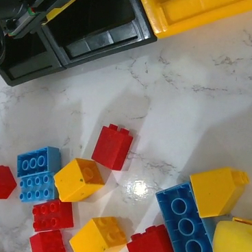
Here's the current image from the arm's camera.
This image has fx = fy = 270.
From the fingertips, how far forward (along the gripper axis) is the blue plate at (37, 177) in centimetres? 20.5
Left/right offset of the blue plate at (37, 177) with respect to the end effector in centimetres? 7.1 left
